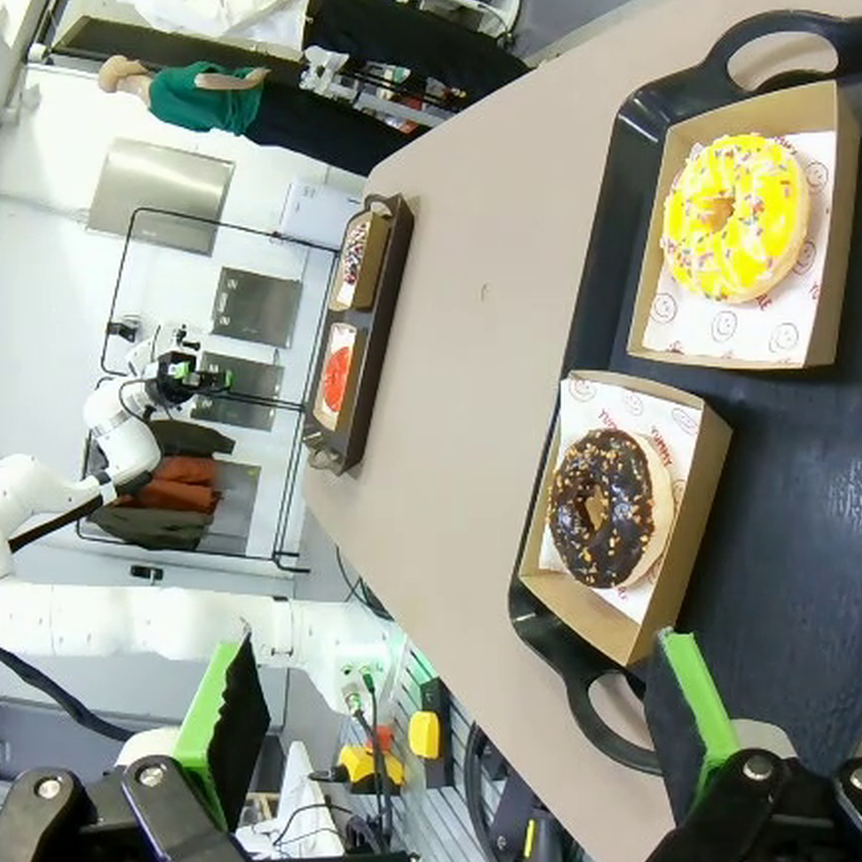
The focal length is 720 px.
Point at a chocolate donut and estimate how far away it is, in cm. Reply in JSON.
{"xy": [609, 512], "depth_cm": 39.4}
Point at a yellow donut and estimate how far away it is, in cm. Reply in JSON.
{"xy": [738, 205], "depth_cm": 31.9}
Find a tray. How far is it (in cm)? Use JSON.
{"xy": [829, 492], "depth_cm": 29.6}
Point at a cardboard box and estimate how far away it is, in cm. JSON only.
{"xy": [803, 109], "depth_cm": 30.4}
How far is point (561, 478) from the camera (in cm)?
44.2
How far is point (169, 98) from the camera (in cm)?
247.9
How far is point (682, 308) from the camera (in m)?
0.378
